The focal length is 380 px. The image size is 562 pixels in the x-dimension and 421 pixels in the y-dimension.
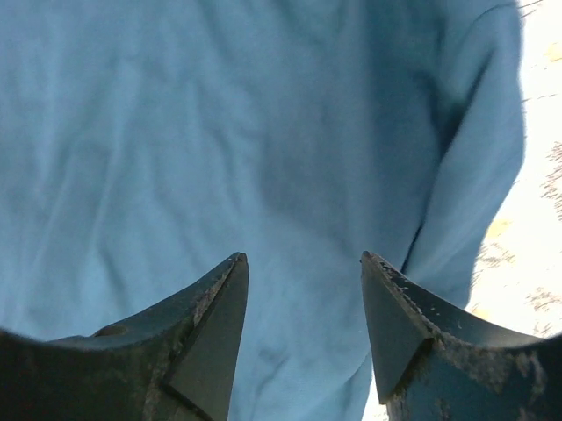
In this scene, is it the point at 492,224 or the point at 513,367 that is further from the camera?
the point at 492,224

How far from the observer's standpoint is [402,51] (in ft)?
0.686

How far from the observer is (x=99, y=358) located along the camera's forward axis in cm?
4.7

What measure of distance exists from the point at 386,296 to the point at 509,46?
142mm

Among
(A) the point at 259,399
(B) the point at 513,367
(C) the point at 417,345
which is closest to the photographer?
(B) the point at 513,367

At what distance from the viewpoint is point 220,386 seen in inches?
4.12

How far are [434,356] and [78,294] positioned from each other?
11.82 inches

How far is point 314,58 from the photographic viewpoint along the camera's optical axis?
22.4 centimetres

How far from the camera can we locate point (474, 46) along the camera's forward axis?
174mm

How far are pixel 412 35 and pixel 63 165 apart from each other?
253mm

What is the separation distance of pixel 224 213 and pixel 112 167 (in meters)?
0.089

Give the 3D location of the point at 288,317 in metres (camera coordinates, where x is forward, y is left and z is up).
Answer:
(0.250, -0.005, -0.070)

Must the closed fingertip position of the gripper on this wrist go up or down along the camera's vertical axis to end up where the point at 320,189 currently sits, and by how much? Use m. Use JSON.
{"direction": "up", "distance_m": 0.032}

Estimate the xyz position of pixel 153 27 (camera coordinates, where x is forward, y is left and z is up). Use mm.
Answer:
(254, 83, 120)

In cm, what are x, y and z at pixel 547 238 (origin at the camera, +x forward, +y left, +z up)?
(22.0, -16.3, -1.7)

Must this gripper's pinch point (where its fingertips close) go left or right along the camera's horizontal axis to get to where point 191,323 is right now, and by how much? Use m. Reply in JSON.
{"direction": "left", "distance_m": 0.028}

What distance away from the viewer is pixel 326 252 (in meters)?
0.228

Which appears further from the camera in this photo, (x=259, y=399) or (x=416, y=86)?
(x=259, y=399)

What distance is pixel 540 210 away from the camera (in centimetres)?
21.9

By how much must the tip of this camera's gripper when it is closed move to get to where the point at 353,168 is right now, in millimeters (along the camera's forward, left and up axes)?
(61, -31, 43)

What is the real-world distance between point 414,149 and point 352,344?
0.119 m

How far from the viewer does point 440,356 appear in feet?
0.204

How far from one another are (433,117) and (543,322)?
149 millimetres

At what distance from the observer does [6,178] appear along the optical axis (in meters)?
0.302

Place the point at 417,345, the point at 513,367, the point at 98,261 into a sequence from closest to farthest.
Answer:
the point at 513,367, the point at 417,345, the point at 98,261

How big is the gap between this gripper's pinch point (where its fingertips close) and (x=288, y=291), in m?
0.104

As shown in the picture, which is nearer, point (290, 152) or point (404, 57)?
point (404, 57)
